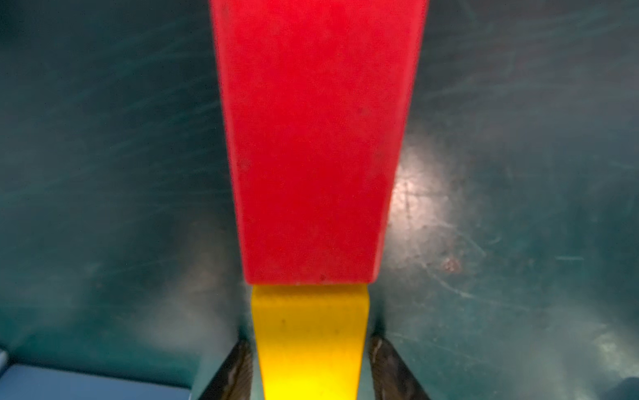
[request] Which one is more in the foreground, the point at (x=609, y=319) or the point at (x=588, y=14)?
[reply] point at (x=588, y=14)
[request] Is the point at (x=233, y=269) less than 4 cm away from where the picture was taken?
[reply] No.
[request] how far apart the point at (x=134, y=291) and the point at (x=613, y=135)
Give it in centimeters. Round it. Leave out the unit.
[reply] 13
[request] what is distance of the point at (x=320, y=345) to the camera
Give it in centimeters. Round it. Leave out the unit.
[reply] 7
